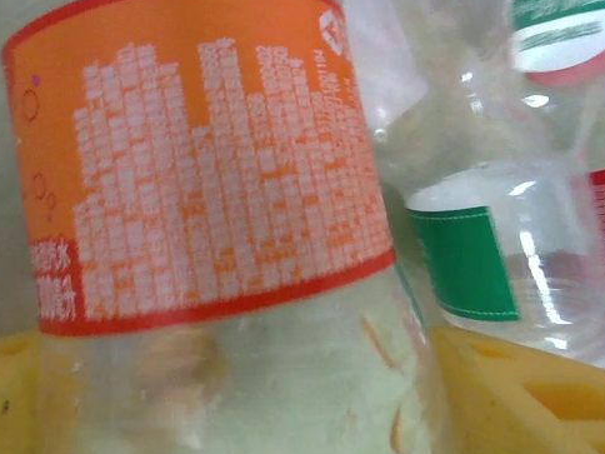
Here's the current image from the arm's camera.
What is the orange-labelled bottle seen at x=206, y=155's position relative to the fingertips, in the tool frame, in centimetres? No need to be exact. left 1, up 4, back 1
